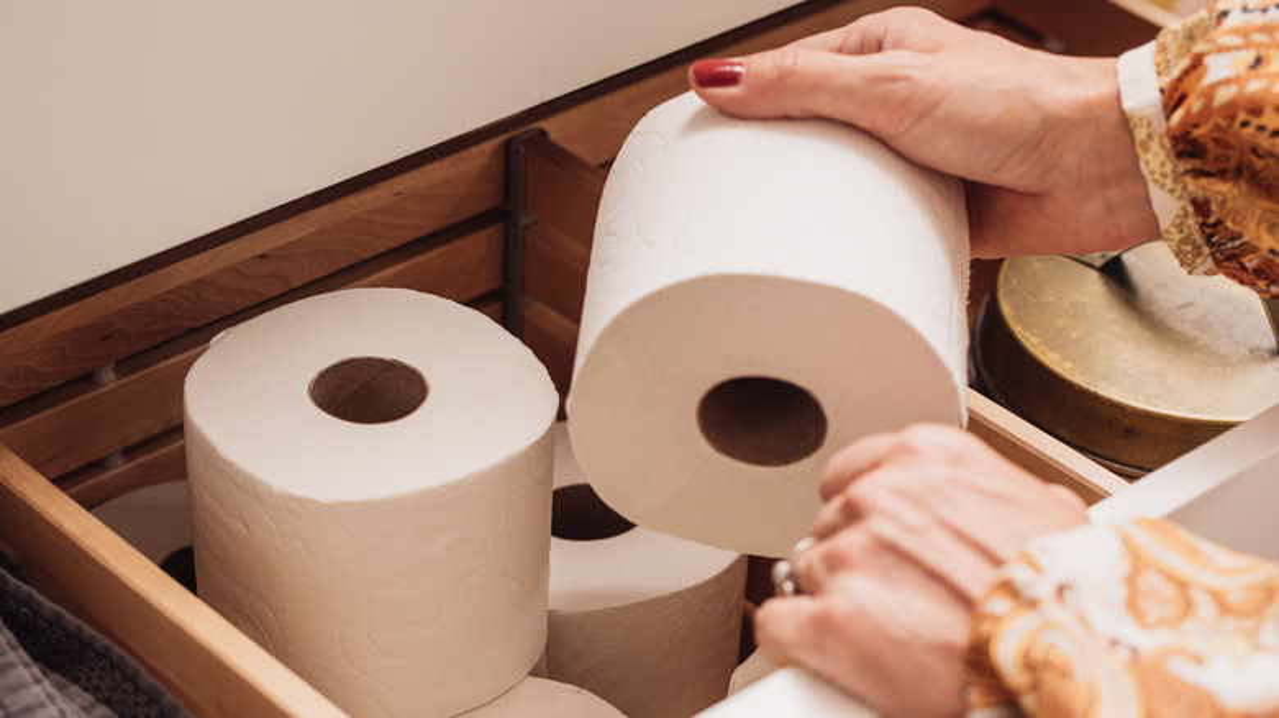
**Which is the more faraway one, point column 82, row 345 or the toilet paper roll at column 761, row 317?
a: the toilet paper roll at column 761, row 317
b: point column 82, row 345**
b

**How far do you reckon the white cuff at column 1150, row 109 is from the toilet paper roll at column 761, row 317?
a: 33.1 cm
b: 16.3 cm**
b

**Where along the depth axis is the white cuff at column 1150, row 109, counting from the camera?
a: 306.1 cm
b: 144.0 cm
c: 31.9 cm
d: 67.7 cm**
d

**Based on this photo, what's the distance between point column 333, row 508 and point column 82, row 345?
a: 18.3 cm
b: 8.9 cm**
a

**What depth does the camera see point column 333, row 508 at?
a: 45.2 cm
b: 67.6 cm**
b

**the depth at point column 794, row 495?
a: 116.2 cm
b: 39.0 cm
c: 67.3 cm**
c

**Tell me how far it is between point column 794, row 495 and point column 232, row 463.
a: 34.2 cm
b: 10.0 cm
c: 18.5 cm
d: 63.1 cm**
c

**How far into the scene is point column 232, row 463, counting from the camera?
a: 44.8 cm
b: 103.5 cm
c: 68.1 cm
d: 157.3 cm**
c

